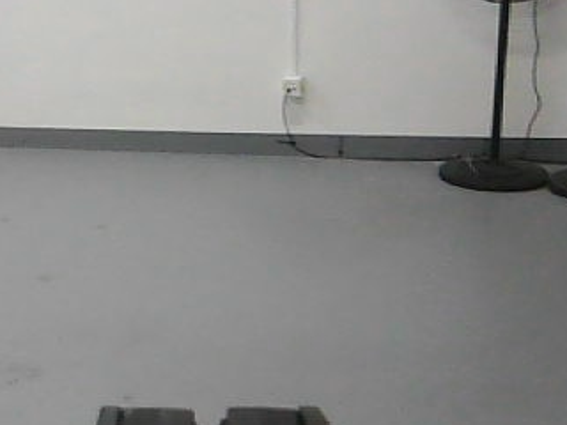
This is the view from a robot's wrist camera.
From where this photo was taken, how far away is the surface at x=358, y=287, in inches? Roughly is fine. 97 in
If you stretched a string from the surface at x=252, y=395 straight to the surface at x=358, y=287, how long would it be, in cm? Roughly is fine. 70 cm
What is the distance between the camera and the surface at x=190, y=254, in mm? 2697 mm
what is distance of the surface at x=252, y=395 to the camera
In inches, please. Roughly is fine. 73 in
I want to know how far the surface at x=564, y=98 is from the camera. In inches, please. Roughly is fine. 139 in
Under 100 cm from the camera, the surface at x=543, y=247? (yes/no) no
